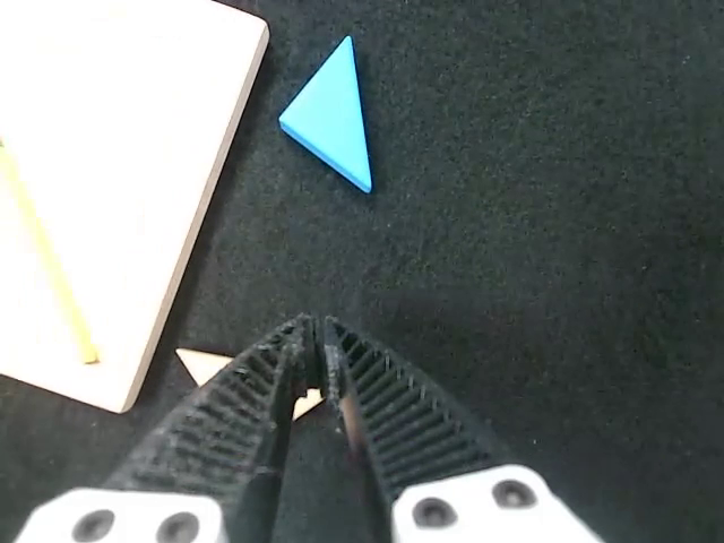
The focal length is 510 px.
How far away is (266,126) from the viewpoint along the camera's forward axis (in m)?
0.16

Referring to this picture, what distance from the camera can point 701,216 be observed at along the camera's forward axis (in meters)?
0.16

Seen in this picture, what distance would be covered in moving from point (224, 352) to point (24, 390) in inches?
2.22

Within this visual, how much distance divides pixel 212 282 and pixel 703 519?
0.539ft

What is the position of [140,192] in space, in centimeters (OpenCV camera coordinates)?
(-6.2, -2.1, 14.8)

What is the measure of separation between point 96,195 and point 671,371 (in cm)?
17.9

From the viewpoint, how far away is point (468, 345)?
155mm

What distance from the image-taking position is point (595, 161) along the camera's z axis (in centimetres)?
16.3

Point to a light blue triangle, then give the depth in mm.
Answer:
[334, 112], 152 mm

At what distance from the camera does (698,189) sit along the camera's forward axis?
0.540ft

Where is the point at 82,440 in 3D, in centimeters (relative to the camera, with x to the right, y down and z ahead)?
(-7.7, 5.0, 14.6)

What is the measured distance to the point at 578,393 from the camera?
15.6 cm

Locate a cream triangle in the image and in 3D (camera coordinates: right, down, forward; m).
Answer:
(205,365), at (-0.042, 0.029, 0.145)

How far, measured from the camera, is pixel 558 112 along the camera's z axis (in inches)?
6.48

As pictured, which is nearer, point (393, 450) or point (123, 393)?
point (393, 450)

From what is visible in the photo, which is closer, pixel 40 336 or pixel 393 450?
pixel 393 450

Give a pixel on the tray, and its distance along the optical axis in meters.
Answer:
(126, 169), 0.149 meters

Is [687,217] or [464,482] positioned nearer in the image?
[464,482]

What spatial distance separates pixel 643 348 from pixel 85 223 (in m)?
0.17

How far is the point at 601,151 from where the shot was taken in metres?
0.16
